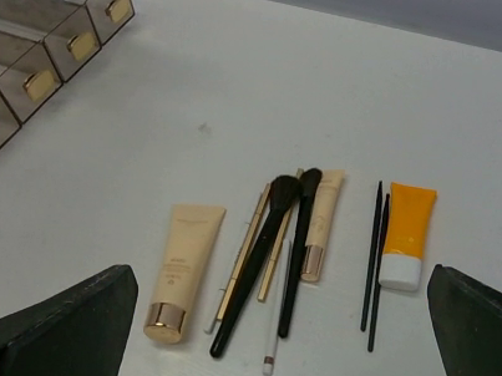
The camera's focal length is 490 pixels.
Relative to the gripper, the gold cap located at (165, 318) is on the left.
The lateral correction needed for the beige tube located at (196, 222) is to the left.
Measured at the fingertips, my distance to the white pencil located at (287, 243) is 31 cm.
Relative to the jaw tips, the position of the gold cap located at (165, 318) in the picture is lower.
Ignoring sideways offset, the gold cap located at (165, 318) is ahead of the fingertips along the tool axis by 11 cm.
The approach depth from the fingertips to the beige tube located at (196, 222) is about 22 cm.
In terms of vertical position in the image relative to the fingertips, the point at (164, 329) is further down.
